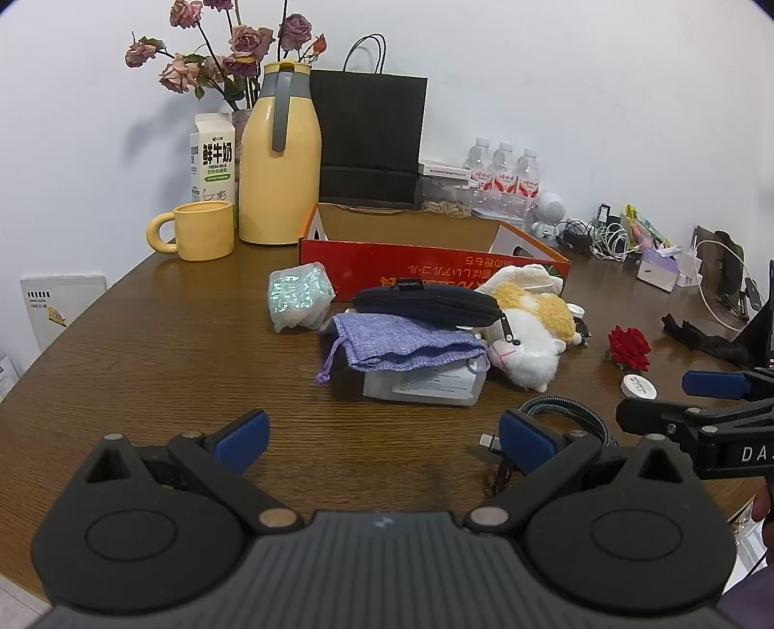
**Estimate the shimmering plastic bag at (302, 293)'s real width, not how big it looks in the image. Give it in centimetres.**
5.9 cm

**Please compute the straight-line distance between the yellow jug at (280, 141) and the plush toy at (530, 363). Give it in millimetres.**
449 mm

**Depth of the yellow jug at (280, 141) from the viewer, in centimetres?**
46.8 cm

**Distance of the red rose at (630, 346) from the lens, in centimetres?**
32.1 cm

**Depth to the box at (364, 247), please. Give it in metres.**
0.365 m

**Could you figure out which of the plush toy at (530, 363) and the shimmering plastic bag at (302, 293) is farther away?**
the shimmering plastic bag

